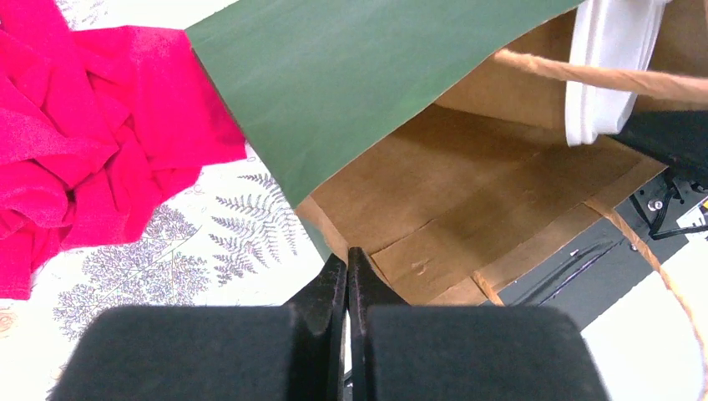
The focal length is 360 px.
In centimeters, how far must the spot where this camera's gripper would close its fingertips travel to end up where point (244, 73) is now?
10.3

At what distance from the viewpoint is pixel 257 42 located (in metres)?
0.193

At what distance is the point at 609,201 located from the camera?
0.190 metres

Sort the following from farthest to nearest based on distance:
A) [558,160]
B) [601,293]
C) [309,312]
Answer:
[601,293], [558,160], [309,312]

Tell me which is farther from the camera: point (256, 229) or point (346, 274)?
point (256, 229)

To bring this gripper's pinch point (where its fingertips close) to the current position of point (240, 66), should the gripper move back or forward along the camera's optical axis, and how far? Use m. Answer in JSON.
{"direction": "forward", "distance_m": 0.034}

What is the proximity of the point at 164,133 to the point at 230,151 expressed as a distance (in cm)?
6.2

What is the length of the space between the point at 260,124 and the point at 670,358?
0.559 metres

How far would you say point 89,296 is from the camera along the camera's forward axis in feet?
1.105

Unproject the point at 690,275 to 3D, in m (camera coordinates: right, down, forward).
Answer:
(0.414, 0.088, 0.440)

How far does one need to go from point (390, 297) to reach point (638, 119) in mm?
163

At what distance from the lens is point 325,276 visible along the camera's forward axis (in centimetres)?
10.6

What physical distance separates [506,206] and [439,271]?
0.057 meters

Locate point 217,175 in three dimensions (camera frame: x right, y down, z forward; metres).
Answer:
(-0.136, -0.029, 0.353)

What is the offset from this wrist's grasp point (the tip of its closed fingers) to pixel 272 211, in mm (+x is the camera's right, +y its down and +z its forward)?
(-82, -11, 213)

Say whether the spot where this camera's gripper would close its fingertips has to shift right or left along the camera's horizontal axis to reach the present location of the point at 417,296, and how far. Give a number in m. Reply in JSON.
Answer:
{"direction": "right", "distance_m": 0.034}

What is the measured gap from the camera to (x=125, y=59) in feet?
1.060

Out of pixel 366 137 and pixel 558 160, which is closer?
pixel 366 137

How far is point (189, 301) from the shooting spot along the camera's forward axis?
351 millimetres

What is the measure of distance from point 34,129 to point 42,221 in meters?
0.065

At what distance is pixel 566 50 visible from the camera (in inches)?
5.51

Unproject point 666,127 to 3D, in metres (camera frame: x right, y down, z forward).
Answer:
(0.142, -0.035, 0.162)

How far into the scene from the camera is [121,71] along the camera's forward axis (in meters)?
0.322

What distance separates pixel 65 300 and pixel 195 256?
0.405 ft

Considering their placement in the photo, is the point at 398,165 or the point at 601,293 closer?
the point at 398,165

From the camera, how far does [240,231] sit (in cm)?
35.8

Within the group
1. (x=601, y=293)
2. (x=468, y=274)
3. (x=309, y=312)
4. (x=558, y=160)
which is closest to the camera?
(x=309, y=312)
